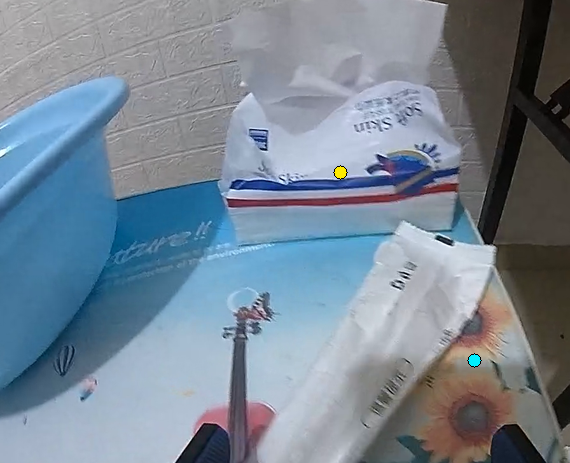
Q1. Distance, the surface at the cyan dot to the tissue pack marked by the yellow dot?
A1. 10.6cm

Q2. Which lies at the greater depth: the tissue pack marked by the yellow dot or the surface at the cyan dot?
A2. the tissue pack marked by the yellow dot

